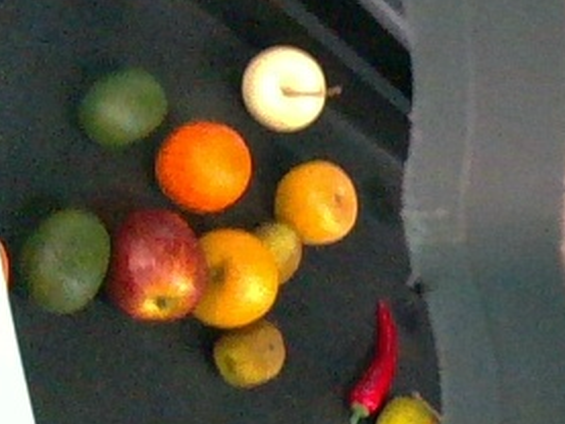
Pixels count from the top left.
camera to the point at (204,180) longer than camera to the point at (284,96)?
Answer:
No
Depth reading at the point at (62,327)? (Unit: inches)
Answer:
Estimated at 23.9 inches.
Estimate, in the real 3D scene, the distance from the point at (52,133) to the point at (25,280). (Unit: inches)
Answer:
Approximately 5.0 inches.
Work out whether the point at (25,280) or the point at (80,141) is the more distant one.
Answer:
The point at (80,141) is more distant.
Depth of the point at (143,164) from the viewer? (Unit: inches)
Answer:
Roughly 28.1 inches.
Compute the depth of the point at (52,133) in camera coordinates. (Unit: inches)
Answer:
About 25.5 inches.
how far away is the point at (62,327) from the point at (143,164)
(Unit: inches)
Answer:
approx 6.6 inches
